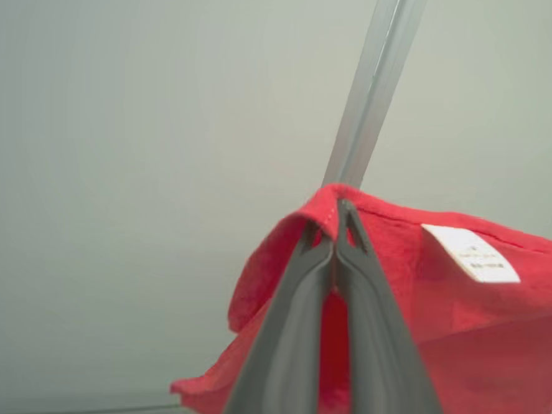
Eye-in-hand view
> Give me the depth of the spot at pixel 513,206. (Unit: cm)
It's 50.5 centimeters away.
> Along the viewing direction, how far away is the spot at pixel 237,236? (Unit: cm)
Approximately 46.6 centimeters.
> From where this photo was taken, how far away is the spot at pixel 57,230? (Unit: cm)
Around 41.7 centimeters.
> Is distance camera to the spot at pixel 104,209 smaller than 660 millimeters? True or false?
True.
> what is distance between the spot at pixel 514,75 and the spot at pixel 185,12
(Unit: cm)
approx 46.1 centimeters
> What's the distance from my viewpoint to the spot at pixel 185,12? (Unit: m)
The camera is 0.320 meters from the spot at pixel 185,12.
